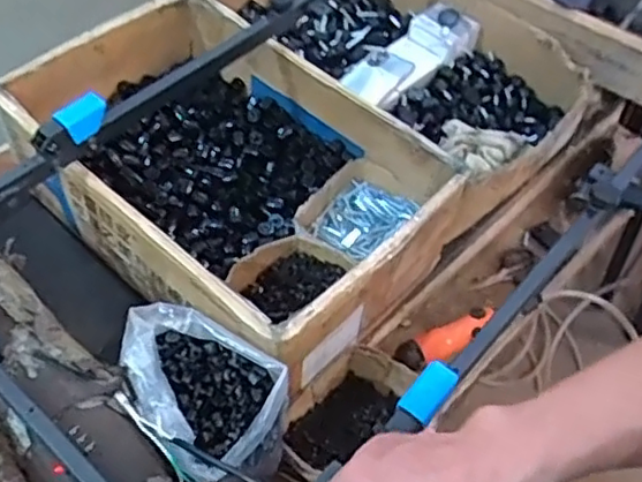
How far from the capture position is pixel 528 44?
1113 mm

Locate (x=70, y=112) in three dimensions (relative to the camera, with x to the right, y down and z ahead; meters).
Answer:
(-0.268, -0.138, 0.761)

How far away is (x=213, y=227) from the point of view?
0.94m

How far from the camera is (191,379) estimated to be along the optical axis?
2.390 feet

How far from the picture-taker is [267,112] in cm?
104.3

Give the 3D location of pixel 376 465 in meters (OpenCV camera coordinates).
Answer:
(0.036, 0.146, 0.474)

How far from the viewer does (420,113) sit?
3.539 ft

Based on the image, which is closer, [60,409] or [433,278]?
[60,409]

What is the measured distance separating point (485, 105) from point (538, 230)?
0.22m

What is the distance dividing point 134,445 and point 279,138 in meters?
0.51

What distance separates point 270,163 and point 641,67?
0.56m

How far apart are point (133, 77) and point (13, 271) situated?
18.37 inches

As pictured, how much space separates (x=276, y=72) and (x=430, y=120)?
0.25 m

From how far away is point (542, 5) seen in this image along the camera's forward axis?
1.08 metres

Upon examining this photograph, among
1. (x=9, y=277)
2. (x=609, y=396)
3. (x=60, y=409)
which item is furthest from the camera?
(x=9, y=277)

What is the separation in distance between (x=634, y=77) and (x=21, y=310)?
0.92 m

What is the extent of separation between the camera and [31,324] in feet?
2.25

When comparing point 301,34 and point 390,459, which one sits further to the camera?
point 301,34

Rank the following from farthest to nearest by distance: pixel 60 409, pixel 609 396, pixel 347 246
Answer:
1. pixel 347 246
2. pixel 60 409
3. pixel 609 396

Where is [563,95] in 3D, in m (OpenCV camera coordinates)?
(0.368, -0.222, 1.095)

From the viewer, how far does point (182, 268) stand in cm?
75.3

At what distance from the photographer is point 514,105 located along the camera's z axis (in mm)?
1131

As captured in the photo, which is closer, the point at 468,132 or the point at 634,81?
the point at 468,132
